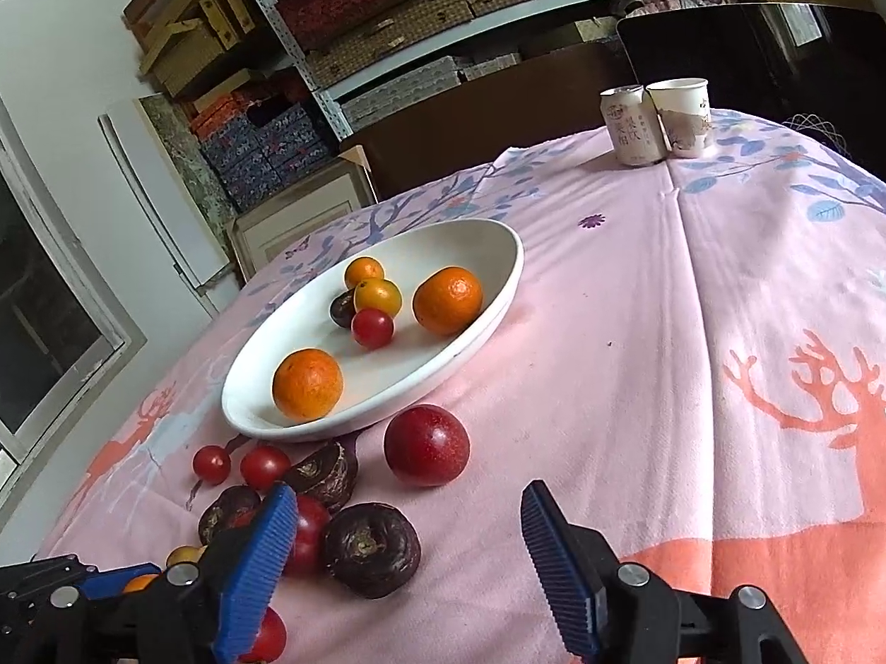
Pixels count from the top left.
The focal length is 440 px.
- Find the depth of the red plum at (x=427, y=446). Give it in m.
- 0.19 meters
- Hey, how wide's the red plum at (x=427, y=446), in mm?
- 40 millimeters
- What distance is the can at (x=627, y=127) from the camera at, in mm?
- 376 millimeters
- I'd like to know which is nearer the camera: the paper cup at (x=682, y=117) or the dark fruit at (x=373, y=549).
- the dark fruit
